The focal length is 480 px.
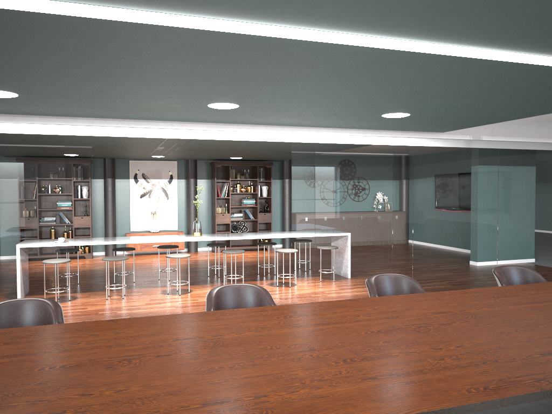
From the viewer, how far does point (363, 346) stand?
1987 mm

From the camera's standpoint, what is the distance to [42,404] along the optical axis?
146 cm

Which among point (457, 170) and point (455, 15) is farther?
point (457, 170)

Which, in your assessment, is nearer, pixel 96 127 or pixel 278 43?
pixel 278 43

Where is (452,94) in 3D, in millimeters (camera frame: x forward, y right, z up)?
(3373, 1242, 797)

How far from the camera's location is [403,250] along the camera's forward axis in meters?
5.68

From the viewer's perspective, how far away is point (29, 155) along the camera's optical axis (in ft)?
14.3

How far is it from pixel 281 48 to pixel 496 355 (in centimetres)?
163

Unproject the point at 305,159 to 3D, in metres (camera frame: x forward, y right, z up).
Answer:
(5.25, 0.33, 0.52)

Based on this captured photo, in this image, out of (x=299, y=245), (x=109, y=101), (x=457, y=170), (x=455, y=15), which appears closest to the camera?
(x=455, y=15)

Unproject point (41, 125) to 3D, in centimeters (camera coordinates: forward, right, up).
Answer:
(438, -214, 74)

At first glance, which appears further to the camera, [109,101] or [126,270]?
[126,270]

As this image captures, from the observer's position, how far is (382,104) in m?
3.79

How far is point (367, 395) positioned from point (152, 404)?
2.20 ft

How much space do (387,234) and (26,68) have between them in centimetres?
415

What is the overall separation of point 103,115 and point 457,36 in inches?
125

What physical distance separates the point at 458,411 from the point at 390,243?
168 inches

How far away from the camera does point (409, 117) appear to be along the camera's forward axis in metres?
4.44

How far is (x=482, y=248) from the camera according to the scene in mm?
6054

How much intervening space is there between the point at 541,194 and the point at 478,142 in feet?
4.05

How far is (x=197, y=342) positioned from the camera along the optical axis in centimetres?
206

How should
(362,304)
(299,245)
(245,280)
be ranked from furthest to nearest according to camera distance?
(245,280) → (299,245) → (362,304)

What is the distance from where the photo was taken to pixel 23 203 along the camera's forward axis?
4.37 metres
